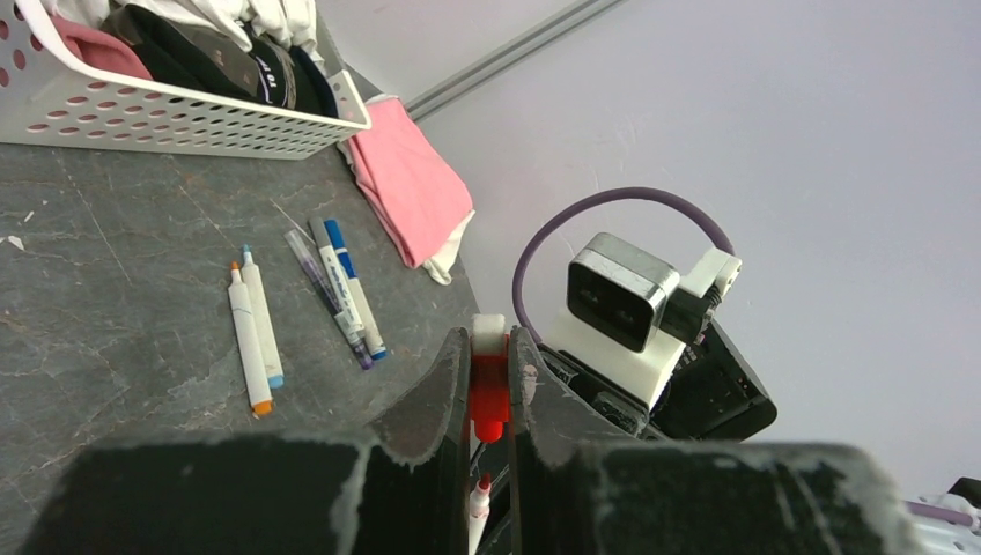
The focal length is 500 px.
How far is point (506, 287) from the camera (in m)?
0.815
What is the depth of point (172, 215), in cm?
33.7
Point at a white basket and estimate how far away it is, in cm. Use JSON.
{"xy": [80, 106], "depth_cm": 25.1}
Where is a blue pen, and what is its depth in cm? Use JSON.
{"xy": [373, 338], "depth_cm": 46.8}
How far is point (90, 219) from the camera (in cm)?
28.4
